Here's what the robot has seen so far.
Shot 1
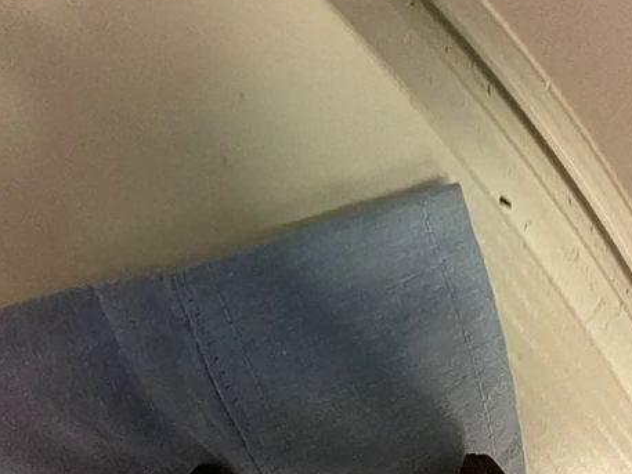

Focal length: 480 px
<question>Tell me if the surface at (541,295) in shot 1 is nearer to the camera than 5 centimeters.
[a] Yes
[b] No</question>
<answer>b</answer>
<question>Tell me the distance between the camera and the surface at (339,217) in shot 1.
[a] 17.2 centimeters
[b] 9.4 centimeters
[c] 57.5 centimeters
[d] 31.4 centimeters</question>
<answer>b</answer>
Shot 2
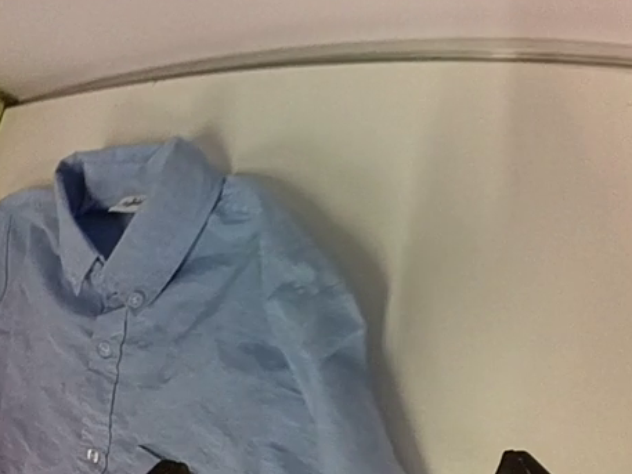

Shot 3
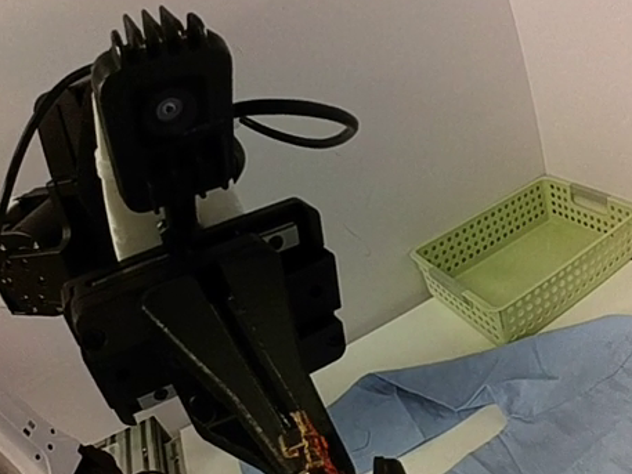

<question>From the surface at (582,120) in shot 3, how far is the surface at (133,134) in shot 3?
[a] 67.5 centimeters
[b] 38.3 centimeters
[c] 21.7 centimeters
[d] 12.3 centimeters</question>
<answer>a</answer>
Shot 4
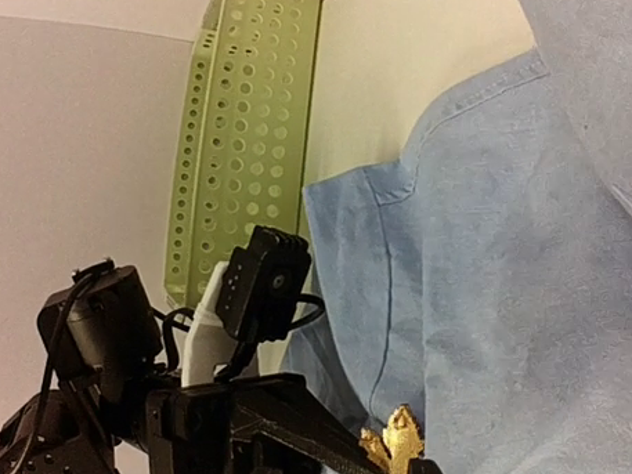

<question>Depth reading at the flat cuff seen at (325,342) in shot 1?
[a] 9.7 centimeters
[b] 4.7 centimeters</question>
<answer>a</answer>
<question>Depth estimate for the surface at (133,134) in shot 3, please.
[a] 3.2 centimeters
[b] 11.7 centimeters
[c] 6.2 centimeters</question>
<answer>b</answer>
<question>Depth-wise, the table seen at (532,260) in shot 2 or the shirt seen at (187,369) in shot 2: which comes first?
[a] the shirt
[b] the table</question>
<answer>b</answer>
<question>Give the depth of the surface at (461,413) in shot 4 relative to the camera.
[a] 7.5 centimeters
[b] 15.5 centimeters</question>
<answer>b</answer>
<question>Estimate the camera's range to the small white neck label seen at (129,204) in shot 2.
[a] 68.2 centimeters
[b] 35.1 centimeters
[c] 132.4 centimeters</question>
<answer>b</answer>
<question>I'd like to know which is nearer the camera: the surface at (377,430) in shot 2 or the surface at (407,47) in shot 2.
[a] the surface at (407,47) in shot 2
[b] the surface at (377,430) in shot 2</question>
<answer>b</answer>
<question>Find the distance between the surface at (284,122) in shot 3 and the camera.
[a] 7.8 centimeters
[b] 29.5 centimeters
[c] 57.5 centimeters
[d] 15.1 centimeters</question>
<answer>c</answer>
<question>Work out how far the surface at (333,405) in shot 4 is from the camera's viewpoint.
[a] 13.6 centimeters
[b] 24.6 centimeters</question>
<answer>b</answer>
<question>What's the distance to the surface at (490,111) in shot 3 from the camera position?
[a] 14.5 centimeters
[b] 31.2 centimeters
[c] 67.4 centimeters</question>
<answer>c</answer>
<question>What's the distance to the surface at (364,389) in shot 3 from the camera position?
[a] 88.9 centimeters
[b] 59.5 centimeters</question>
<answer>b</answer>
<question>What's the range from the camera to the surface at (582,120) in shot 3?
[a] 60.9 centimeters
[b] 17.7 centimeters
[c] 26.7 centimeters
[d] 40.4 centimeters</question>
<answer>a</answer>
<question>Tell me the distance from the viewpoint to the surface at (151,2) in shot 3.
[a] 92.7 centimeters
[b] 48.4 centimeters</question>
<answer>b</answer>
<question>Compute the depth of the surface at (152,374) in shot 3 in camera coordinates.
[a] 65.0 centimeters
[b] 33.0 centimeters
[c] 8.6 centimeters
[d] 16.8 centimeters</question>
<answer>d</answer>
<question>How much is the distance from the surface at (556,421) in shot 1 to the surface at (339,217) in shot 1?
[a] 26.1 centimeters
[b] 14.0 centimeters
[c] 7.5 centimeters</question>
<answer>c</answer>
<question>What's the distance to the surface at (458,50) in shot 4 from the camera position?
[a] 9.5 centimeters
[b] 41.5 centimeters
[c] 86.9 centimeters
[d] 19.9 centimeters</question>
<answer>d</answer>
